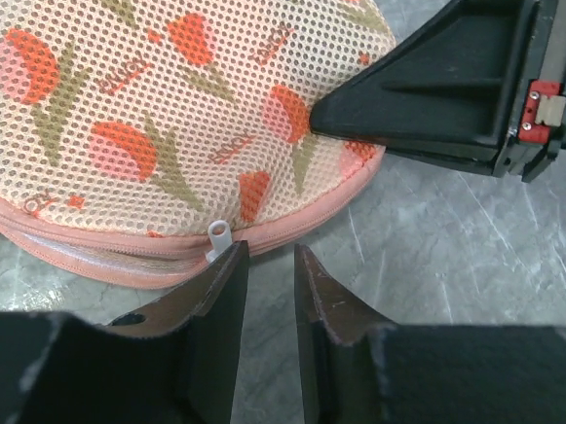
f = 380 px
**What's the distance from my viewpoint to the spot at [222, 88] (centimeters)?**
16.4

**Is the spot at [189, 354] nearer the camera than the spot at [271, 380] is? (Y/N)**
Y.

**Looking at this photo, what's the depth of the spot at [112, 140] (centimeters)?**
14.3

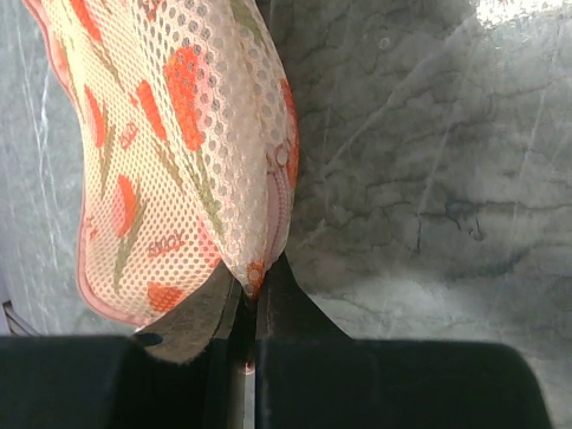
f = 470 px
**What's the distance from my viewpoint to the spot at [415, 248] (centimeters)?**
14.7

**Is the spot at [333, 156] nearer the camera than the spot at [506, 212] is? (Y/N)**
N.

**Looking at this photo, what's the depth of the spot at [483, 234] (centimeters)?**
12.9

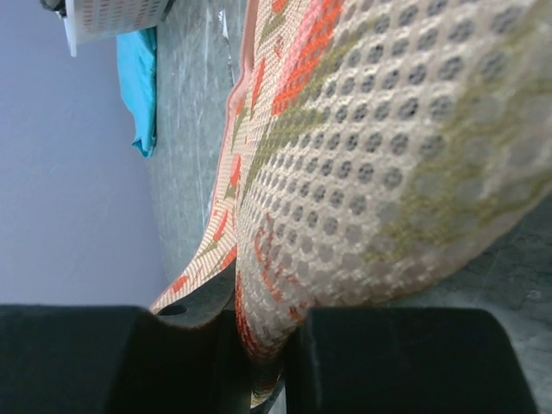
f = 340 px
**What's the distance from my viewpoint to the spot at [517, 274] (centimeters)?**
11.3

**Is the spot at [475, 104] nearer the camera than the spot at [147, 212] is? (Y/N)**
Y.

**Looking at this photo, what's the depth of the spot at [61, 259] (centimeters)?**
68.3

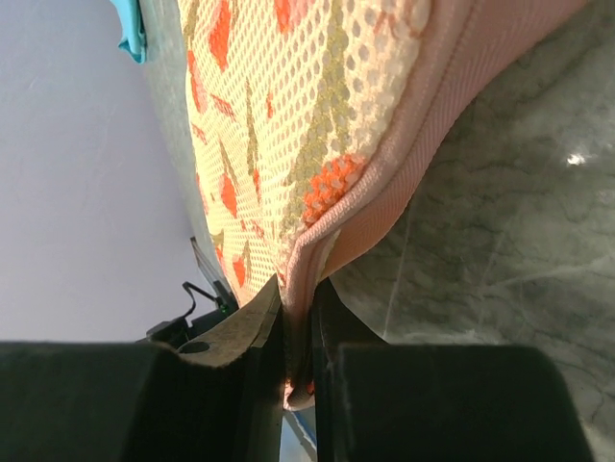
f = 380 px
**What's the distance from my viewpoint to the spot at [589, 212] (centimeters)?**
8.4

**Is the spot at [88, 218] nearer the camera than the spot at [226, 315] is? (Y/N)**
N.

**Looking at this photo, what's the depth of the spot at [143, 355] (centimeters)?**
3.4

